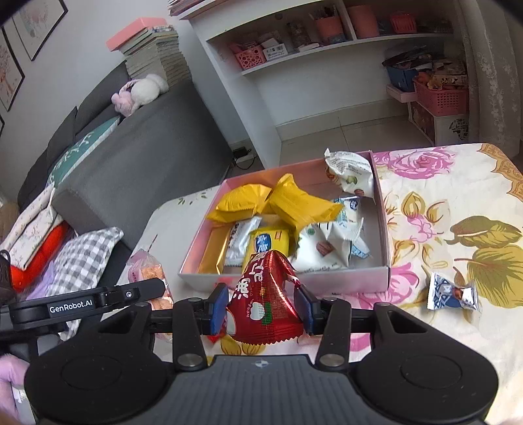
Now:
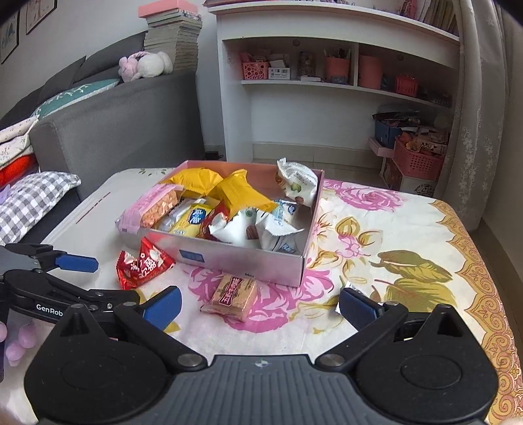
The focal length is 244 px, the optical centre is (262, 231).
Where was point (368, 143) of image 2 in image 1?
[387, 91]
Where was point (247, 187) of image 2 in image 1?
[303, 195]
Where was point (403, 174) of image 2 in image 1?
[434, 115]
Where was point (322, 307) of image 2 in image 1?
[414, 306]
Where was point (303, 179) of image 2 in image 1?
[356, 170]
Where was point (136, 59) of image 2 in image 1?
[128, 90]
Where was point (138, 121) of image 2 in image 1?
[156, 149]
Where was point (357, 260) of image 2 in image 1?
[433, 241]
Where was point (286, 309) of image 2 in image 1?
hidden
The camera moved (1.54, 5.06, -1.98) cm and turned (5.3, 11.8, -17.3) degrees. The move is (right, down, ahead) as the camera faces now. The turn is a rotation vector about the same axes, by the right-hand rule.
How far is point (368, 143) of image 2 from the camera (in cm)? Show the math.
In image 1: (387, 91)
Lens distortion: too large to triangulate
Depth by eye ≈ 115.6 cm
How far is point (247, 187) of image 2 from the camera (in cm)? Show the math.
In image 1: (303, 195)
Lens distortion: small
With the camera's turn undone = (303, 195) rotated by (-5.3, -11.8, 17.3) degrees = (258, 224)
Shift in y = 224 - 187 = 37 px
Pixels from centre = 224 - 231 = -7 px
Depth = (focal length · move down - pixels from centre · move ahead) / shift = (244 · 5.06 - (-7) · (-1.98)) / 37 = (1234.64 - 13.86) / 37 = 1220.78 / 37 = 33.0 cm
